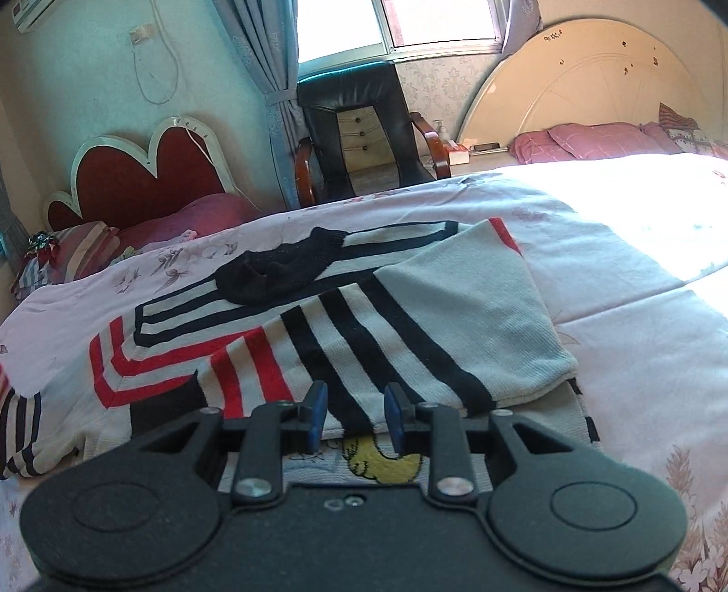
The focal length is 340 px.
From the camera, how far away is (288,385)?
9.82 inches

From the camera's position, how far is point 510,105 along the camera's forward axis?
54.61 inches

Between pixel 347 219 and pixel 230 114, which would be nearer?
pixel 347 219

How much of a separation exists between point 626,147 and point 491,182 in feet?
4.80

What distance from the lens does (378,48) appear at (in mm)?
1314

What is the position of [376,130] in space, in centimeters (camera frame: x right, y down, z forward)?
(5.7, -73.2, 139.6)

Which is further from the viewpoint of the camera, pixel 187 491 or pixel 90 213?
pixel 90 213

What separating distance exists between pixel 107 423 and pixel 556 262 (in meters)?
0.47

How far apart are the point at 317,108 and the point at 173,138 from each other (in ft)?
2.47

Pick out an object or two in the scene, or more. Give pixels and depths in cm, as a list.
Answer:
- black collar (277, 268): 35.6 cm
- striped sweater (319, 328): 28.7 cm
- pink bed (639, 319): 21.7 cm

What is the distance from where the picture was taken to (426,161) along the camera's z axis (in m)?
1.50

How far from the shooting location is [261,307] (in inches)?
13.02

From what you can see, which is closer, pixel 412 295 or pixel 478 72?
pixel 412 295

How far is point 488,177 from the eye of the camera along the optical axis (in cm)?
44.3

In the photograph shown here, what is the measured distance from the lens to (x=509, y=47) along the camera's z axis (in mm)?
1184

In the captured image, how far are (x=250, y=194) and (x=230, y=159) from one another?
0.734ft

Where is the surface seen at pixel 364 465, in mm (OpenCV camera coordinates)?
(1, 101, 187)

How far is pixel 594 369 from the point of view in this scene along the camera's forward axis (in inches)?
7.93
